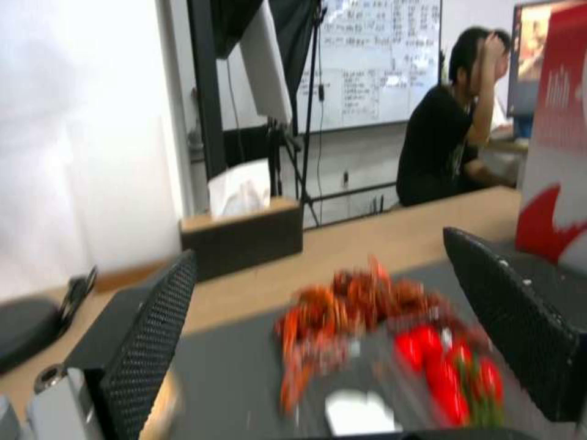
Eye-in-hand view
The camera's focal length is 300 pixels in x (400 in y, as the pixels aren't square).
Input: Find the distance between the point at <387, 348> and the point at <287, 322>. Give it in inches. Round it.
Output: Around 4 in.
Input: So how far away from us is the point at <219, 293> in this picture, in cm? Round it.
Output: Around 49 cm.
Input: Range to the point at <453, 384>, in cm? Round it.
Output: Around 26 cm.
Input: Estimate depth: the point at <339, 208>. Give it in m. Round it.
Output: Around 3.06 m.
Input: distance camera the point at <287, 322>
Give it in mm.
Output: Around 352 mm.
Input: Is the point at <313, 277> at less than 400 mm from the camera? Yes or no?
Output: No.
